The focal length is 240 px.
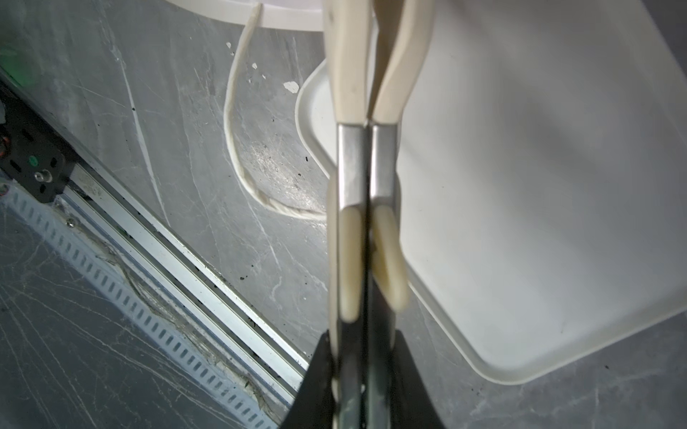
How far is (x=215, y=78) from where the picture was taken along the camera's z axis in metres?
0.212

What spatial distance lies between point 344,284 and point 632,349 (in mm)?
294

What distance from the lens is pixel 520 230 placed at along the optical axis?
196 mm

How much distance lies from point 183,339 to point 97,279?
4.73 inches

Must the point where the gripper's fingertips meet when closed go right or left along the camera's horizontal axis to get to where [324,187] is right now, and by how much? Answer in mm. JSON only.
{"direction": "left", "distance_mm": 30}

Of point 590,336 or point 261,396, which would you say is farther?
point 261,396

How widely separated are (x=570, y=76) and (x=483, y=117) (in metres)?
0.061

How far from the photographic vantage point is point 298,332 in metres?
0.260

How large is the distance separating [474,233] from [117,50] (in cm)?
35.5

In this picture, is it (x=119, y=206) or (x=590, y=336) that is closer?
(x=590, y=336)

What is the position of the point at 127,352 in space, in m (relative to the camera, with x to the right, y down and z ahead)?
(-0.286, 0.168, 0.296)

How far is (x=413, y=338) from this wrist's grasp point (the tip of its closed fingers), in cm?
17.0

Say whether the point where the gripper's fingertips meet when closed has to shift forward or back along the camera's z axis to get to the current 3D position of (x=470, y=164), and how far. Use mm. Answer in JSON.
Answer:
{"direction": "forward", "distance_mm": 96}

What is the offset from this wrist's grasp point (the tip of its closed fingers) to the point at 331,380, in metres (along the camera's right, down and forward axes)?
(-0.008, 0.000, -0.019)

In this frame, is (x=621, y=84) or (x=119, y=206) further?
(x=119, y=206)

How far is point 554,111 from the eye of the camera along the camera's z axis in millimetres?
174

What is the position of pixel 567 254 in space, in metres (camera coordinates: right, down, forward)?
(0.167, 0.036, 0.194)

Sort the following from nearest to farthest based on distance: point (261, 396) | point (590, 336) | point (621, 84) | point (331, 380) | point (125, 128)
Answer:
point (331, 380) < point (621, 84) < point (590, 336) < point (125, 128) < point (261, 396)

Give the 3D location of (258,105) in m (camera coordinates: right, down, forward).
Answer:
(-0.088, -0.084, 0.211)

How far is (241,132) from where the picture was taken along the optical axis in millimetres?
219

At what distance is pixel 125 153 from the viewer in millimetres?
244

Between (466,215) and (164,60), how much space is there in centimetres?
29.4

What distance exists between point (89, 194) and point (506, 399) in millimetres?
475

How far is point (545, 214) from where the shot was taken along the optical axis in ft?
0.624

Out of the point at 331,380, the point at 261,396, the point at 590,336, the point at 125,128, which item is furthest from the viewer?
the point at 261,396

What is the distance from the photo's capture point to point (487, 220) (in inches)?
7.79

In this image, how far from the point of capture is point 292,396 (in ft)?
0.916
